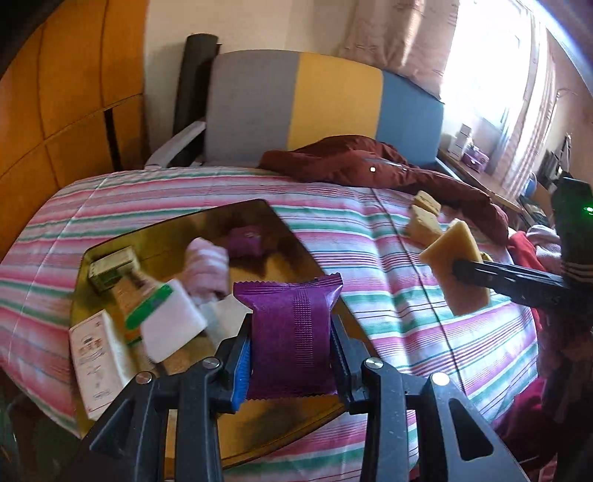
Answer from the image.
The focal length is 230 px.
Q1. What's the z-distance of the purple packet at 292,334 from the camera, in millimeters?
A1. 98 millimeters

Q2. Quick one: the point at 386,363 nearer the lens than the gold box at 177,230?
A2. yep

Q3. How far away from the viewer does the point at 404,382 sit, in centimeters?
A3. 6.9 centimeters

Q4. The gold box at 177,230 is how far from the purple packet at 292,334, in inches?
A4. 10.0 inches

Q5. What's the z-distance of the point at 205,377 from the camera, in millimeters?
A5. 69 millimeters

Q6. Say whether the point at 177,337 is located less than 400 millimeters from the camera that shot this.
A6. yep

